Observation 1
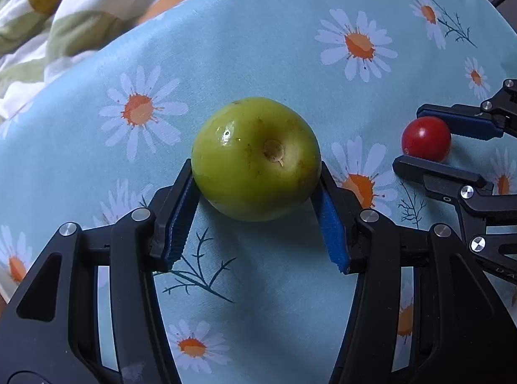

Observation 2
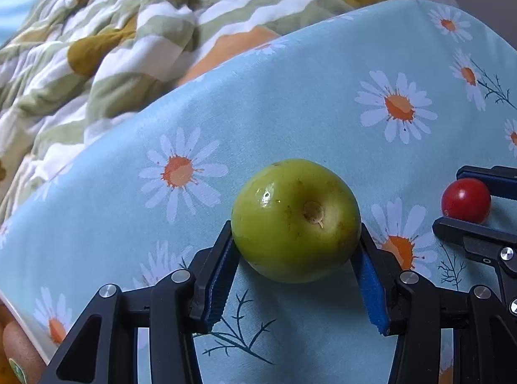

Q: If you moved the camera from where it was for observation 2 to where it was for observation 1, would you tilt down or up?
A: Down.
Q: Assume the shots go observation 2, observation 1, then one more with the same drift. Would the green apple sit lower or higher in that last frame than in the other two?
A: Higher.
